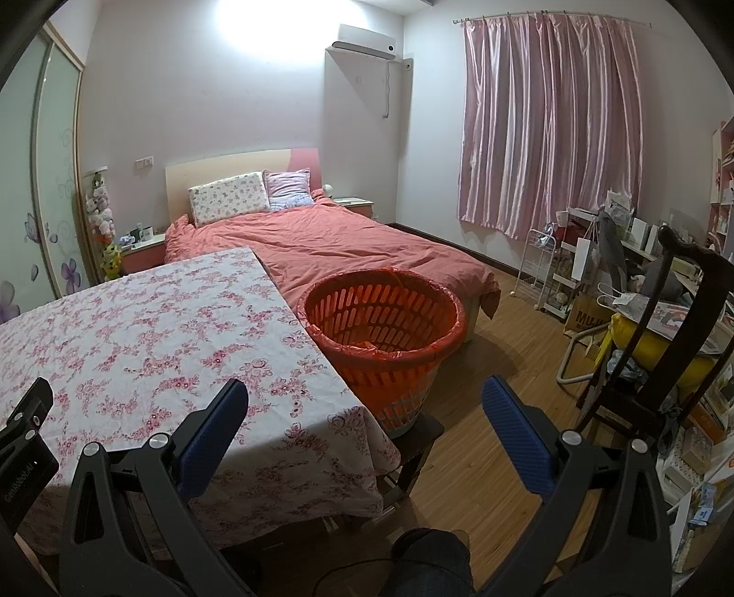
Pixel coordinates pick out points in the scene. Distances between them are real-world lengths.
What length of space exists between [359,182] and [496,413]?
3230 mm

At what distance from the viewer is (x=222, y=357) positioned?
1.047 ft

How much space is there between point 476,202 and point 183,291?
263.4 cm

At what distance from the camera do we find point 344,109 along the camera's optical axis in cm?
252.9

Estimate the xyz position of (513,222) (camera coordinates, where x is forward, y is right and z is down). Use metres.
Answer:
(2.204, 1.299, -0.677)

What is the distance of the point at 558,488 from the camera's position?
45 mm

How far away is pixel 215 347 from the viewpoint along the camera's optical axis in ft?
1.10

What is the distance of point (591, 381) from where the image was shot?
3.219 feet

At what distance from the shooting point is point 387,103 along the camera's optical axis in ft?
9.04

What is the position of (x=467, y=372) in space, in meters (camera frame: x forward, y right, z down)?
(1.333, 0.507, 0.365)

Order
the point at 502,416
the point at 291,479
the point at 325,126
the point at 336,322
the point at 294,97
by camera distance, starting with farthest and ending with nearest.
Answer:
the point at 325,126
the point at 294,97
the point at 336,322
the point at 291,479
the point at 502,416

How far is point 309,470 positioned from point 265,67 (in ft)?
9.81

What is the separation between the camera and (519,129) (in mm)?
1876

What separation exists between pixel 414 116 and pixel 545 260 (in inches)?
86.00

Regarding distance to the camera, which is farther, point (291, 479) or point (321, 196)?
point (321, 196)

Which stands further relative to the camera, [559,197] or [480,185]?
[480,185]

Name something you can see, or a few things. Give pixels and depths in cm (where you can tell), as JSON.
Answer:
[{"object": "salmon cover", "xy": [348, 244], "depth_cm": 154.5}, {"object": "orange slatted basket", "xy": [383, 322], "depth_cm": 62.5}, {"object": "dark wooden chair", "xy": [665, 331]}]

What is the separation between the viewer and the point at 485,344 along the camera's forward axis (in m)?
1.54
